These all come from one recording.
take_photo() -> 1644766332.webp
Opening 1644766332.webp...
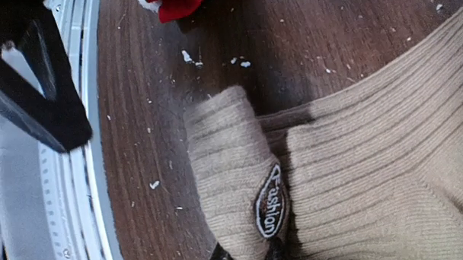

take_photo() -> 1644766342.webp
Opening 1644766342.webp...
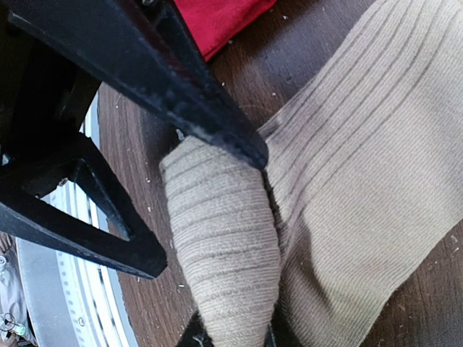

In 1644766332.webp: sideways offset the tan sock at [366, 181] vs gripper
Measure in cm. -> right by 4
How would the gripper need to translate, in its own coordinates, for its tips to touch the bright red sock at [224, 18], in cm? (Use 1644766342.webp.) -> left by 1, up by 11, forward by 6
